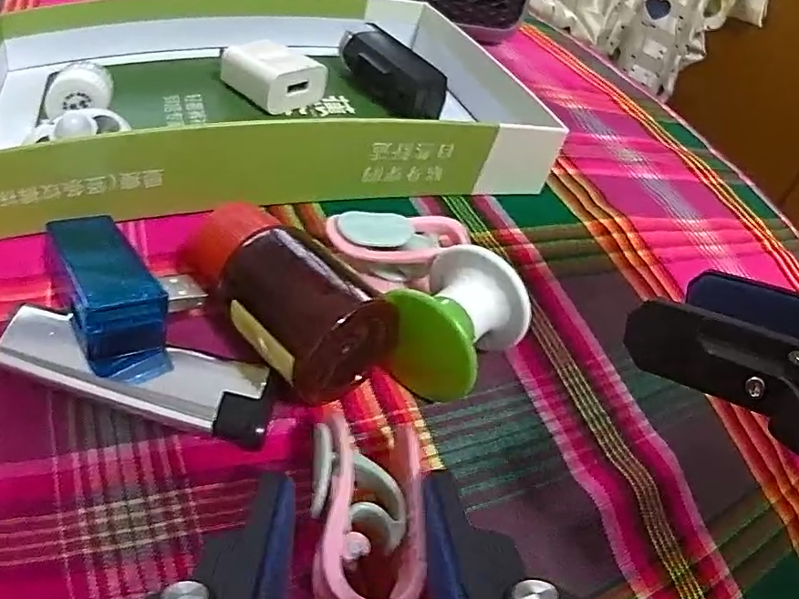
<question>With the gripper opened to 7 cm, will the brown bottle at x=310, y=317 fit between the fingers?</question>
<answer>yep</answer>
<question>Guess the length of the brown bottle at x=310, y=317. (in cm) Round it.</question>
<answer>around 6 cm</answer>
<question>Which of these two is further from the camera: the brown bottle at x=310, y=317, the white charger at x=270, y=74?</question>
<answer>the white charger</answer>
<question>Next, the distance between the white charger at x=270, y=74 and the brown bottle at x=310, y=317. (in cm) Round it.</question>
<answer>around 14 cm</answer>
